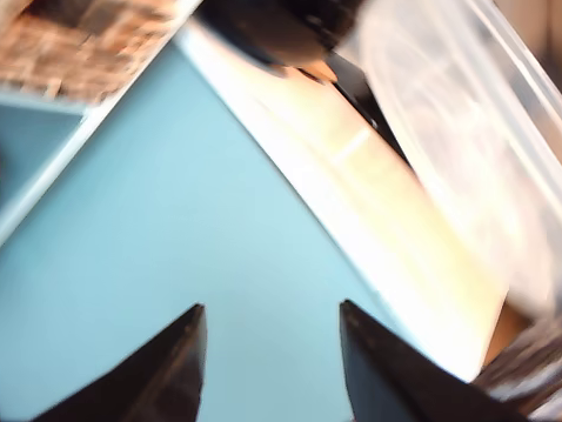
| dist the counter near <387, 209> to pixel <283, 155> | 5.8 in |
| extra camera distance pixel <349, 136> compared to pixel <283, 155> | 8.7 in |
| camera range to pixel <4, 325> | 25.6 in |
